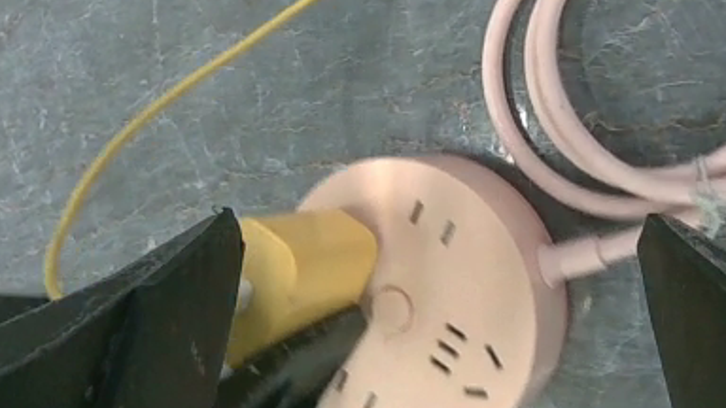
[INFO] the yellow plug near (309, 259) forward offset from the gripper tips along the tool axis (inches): 1.1
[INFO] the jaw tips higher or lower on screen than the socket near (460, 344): higher
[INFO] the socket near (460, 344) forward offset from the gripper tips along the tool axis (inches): 0.7
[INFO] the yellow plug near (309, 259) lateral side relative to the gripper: left
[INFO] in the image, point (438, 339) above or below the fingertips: below
